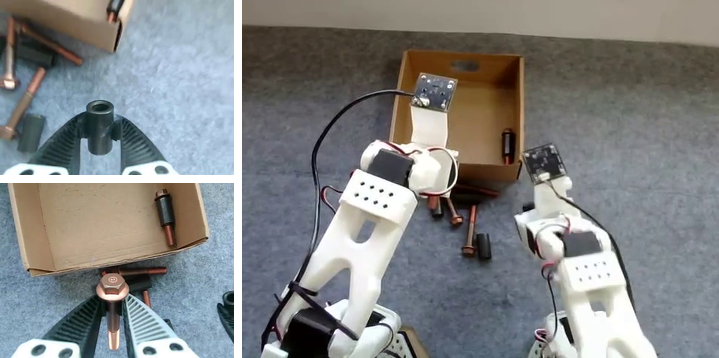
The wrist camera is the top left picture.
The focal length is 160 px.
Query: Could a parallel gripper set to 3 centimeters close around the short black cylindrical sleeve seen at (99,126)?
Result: Yes
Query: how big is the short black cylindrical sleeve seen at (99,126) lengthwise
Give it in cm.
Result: ~3.8 centimeters
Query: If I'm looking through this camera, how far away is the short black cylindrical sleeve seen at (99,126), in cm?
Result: ~10.3 centimeters
